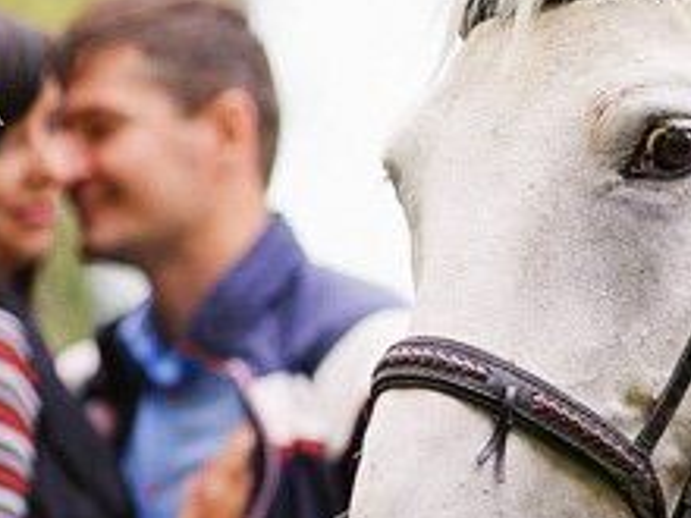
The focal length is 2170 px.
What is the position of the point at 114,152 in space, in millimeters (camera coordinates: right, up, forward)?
(-397, 184, 3814)

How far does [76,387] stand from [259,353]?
23.7 inches

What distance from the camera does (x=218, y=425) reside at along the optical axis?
3659 mm

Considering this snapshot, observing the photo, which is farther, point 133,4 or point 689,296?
point 133,4

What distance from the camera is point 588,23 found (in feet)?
8.82

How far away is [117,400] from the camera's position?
155 inches

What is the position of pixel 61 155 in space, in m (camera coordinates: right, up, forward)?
(-0.49, 0.18, 3.85)

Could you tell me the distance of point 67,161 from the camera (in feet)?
12.7

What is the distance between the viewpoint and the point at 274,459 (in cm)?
343

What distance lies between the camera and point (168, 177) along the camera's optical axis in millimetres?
3802

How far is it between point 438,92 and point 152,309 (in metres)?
1.26

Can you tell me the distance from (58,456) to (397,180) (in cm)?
97

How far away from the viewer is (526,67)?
8.79 ft

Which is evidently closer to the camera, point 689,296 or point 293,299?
point 689,296

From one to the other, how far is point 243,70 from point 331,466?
797 mm

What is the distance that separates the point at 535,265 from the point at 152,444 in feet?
4.40

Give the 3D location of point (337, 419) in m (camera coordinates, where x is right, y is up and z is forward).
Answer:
(-0.01, -0.26, 3.51)

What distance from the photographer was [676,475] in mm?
2601

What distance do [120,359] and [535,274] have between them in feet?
5.03

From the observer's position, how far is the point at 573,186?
102 inches
